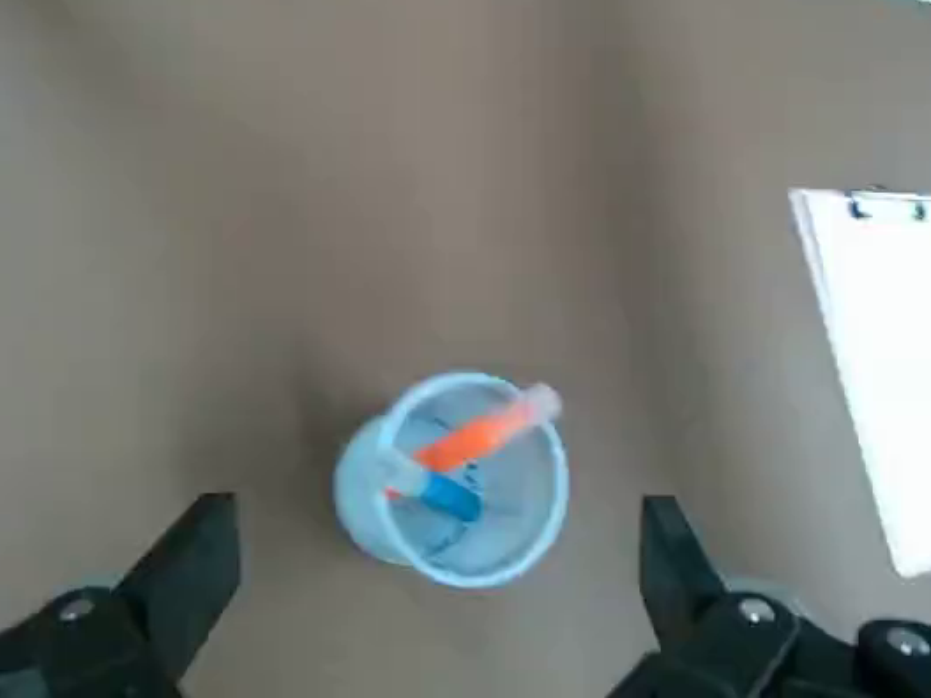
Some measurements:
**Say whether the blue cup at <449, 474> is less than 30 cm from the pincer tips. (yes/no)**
yes

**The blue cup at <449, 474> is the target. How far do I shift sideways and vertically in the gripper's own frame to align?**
To center the blue cup at <449, 474> on the tool axis, the gripper moves 0.9 cm left and 5.9 cm down.

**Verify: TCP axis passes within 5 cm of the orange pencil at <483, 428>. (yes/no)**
yes

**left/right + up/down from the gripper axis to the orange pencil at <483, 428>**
The gripper should go 0.7 cm right and 2.7 cm down.

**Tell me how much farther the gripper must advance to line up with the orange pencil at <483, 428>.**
Looks like 13.1 cm.

